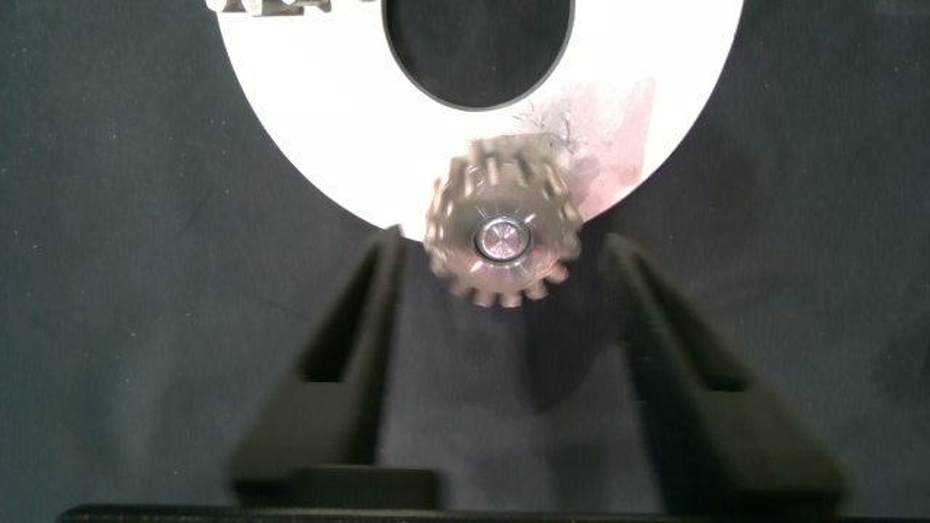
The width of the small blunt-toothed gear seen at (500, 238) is 4.0 cm.
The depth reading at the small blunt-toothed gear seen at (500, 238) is 11.9 cm.
